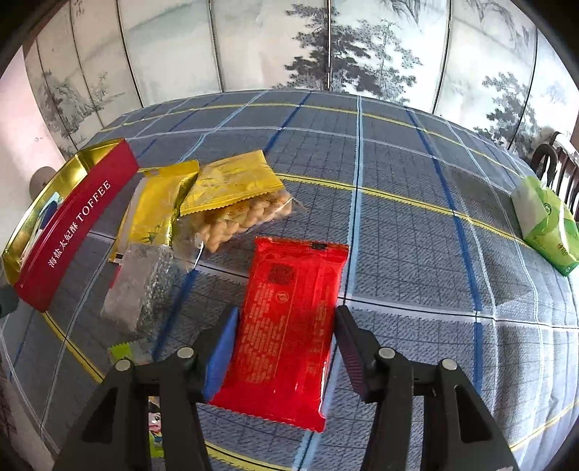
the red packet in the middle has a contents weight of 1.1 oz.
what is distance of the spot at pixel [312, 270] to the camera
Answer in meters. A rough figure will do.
0.13 meters
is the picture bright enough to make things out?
yes, it's evenly lit and the items on the table are easy to see.
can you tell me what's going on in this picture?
a dark gripper is reaching toward a shiny red packet on a plaid-covered table, with other snack packets and a red box off to the left.
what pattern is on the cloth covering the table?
plaid with blue, yellow and white lines
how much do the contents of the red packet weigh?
the contents of the red packet weigh 1.1 oz.
